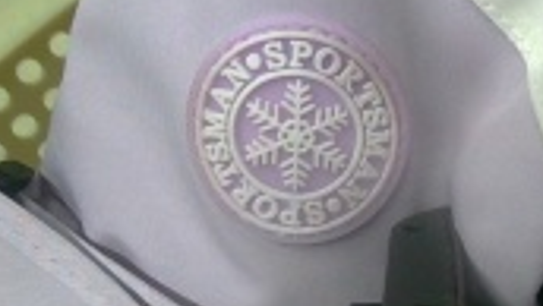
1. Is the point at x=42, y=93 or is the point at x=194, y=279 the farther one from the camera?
the point at x=42, y=93
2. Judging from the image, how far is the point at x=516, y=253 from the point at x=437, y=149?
17 mm
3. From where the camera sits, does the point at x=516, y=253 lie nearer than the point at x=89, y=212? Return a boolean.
true
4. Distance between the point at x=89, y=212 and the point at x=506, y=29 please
61 mm
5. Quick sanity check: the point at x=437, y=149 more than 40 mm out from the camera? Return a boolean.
true
